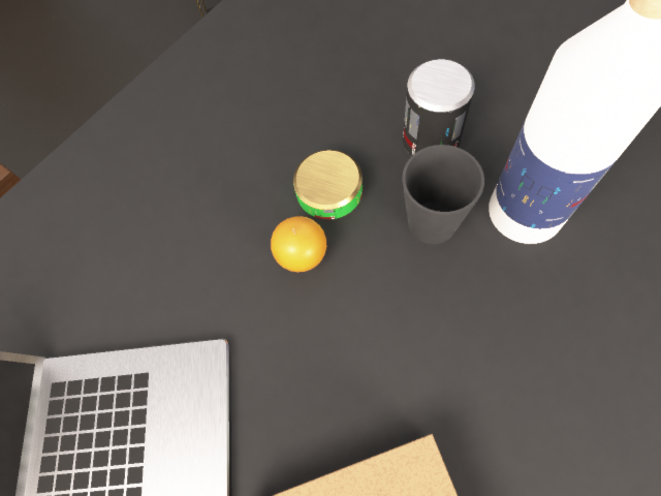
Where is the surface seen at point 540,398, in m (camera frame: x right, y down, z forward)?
(0.219, 0.156, 0.505)

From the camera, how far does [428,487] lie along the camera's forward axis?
426mm

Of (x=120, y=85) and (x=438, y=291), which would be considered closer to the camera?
(x=438, y=291)

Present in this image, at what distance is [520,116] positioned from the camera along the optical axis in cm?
64.4

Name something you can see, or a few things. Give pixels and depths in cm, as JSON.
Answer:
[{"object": "can", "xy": [437, 104], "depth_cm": 52.8}, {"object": "cup", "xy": [440, 190], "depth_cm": 57.8}]

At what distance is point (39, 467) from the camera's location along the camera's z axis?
509mm

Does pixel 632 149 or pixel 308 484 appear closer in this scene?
pixel 308 484

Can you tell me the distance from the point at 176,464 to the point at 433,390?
0.278 m

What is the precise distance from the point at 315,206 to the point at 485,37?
372 millimetres

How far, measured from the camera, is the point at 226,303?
576 millimetres

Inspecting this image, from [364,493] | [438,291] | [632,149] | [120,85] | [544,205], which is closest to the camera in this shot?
[364,493]

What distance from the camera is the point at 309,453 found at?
0.504m

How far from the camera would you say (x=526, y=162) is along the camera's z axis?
0.461 meters

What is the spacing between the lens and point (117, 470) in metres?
0.501

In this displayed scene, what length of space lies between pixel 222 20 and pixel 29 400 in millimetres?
594

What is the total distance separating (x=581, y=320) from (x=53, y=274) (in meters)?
0.632

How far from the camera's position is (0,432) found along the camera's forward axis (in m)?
0.496

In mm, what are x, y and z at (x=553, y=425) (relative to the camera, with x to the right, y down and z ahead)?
(227, 180, 494)
